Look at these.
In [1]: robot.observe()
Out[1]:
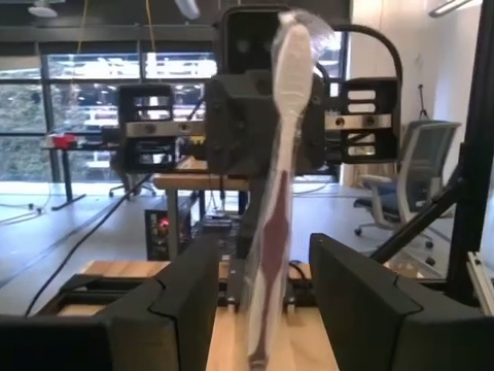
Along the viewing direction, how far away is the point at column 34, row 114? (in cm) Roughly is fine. 457 centimeters.
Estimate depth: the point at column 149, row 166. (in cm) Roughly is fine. 22 centimeters.
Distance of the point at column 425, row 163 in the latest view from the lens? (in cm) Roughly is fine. 231 centimeters.
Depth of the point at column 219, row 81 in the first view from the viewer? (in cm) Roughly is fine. 20 centimeters.
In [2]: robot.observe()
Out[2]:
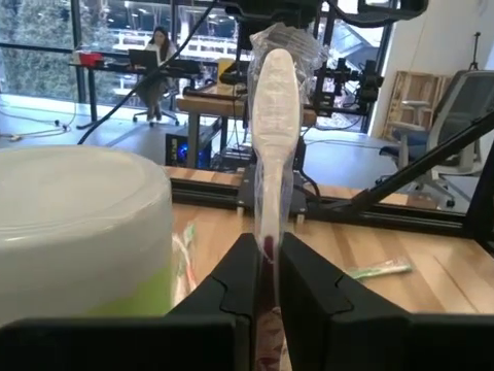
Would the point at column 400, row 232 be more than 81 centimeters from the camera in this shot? No.
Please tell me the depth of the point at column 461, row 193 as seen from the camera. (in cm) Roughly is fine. 294 centimeters.
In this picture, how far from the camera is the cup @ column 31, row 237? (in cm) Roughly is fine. 10 centimeters.
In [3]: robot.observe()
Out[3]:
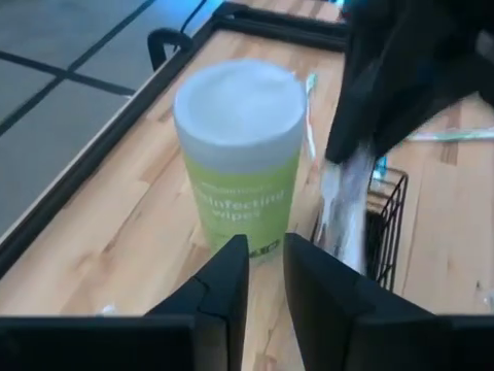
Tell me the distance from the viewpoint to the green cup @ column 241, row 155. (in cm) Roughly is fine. 24 centimeters.
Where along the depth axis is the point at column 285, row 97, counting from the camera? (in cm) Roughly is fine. 26 centimeters.
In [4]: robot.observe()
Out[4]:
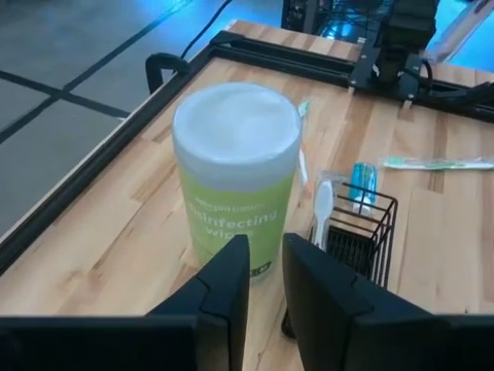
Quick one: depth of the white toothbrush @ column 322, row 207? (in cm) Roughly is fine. 27 centimeters.
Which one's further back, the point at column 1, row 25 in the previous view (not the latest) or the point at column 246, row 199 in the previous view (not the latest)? The point at column 1, row 25 in the previous view (not the latest).
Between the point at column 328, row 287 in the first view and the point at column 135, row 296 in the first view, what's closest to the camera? The point at column 135, row 296 in the first view.
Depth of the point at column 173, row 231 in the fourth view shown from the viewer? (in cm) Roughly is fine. 45 centimeters.
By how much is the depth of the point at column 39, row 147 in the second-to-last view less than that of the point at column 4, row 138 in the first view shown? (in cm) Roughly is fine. 286 centimeters.
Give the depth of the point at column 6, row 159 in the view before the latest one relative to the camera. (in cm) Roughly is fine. 170 centimeters.
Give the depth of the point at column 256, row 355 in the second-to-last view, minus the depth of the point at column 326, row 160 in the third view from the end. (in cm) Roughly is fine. -345 centimeters.
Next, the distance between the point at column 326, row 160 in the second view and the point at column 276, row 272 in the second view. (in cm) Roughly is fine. 382 centimeters.
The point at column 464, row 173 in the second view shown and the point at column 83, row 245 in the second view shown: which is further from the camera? The point at column 464, row 173 in the second view shown.
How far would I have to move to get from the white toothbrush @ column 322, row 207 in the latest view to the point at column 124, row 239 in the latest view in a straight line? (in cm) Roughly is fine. 29 centimeters.
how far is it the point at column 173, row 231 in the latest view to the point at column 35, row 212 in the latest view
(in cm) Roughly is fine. 19 centimeters.
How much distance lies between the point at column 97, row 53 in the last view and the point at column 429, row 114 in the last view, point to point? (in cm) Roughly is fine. 254 centimeters.
